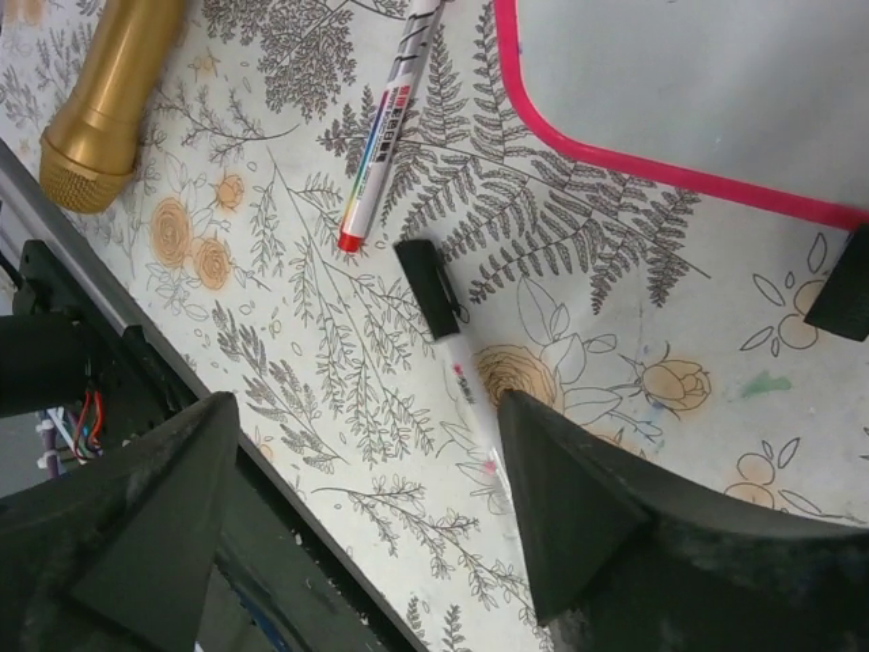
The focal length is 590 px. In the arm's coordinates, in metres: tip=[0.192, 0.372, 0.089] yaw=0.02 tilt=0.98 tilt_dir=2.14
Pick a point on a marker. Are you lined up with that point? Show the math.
Marker: at (410, 57)
Spot straight below the gripper: (509, 365)
Error right in the image: about -0.037 m
Error up in the image: about 0.114 m
Image right, in the arm's axes = (cos(yaw), sin(yaw)) = (cos(0.02), sin(0.02)) = (1.000, 0.020)
Image up, in the arm's axes = (-sin(yaw), cos(yaw)) = (-0.020, 1.000)
Move = error right * image right + error up * image up = -0.037 * (1.000, 0.020) + 0.114 * (-0.020, 1.000) = (-0.039, 0.113) m
New position = tip + move = (0.192, 0.372) + (-0.039, 0.113) = (0.153, 0.485) m
Length of the move = sqrt((-0.039)^2 + 0.113^2) = 0.120 m
Lined up (within 0.02 m)? 0.120 >= 0.02, so no
